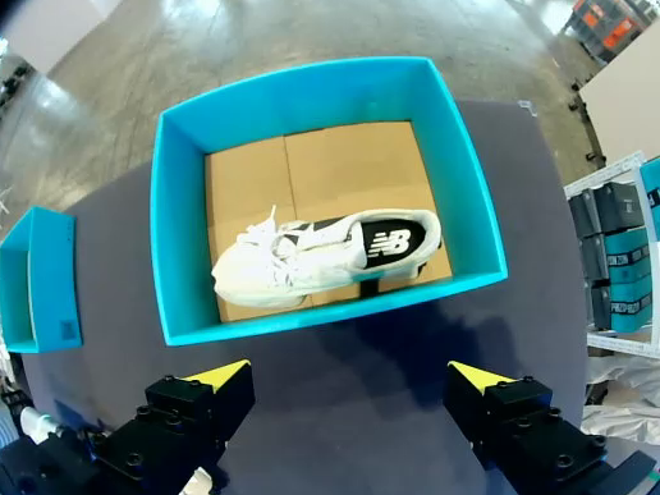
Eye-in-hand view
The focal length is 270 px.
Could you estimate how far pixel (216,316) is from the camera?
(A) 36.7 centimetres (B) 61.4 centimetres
A
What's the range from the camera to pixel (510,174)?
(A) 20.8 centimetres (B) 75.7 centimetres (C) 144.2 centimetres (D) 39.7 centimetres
D
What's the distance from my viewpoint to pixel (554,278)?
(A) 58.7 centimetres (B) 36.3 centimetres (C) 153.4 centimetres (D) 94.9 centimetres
B
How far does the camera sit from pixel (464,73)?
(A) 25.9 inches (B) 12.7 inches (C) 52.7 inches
C
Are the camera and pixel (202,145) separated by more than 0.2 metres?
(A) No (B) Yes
B
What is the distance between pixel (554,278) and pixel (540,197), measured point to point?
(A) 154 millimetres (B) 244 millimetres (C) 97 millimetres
A
